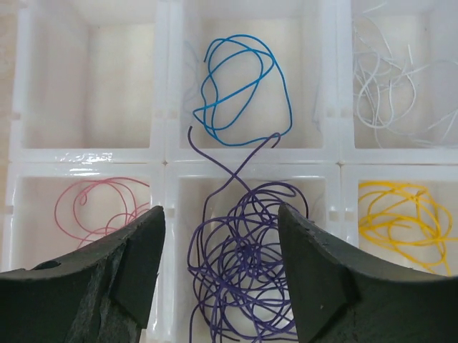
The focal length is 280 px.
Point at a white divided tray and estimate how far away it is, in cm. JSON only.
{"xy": [91, 89], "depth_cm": 28.7}
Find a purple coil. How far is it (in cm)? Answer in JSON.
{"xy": [237, 271], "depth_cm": 24.9}
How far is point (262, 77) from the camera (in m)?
0.275
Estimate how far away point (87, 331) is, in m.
0.067
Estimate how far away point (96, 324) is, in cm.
7.0
